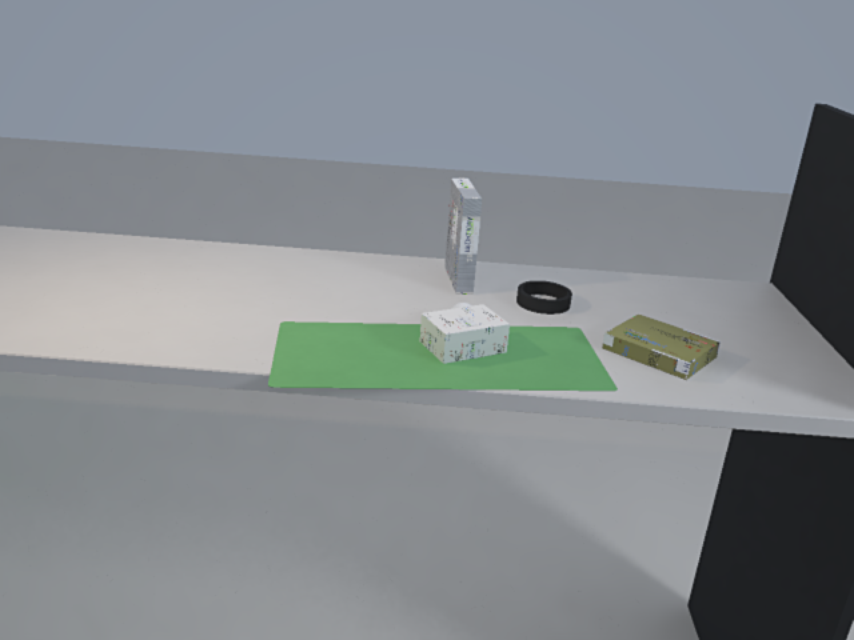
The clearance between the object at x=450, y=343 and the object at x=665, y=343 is 152 millimetres.
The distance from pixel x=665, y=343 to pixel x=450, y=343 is 322 millimetres.
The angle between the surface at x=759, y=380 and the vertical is 90 degrees.
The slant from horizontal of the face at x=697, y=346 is 0 degrees.
